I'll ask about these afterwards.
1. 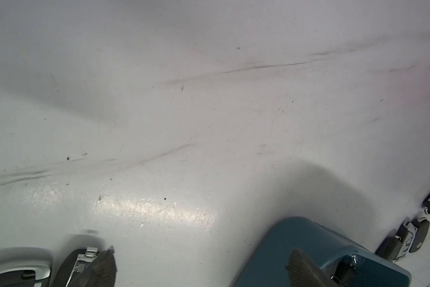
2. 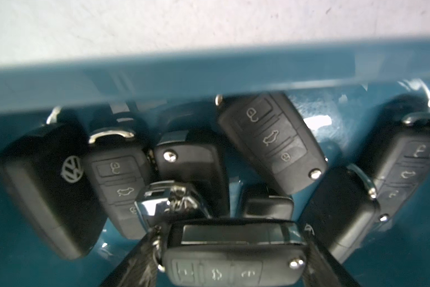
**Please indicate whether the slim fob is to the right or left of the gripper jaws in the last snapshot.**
left

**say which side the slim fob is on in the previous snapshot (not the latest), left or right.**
left

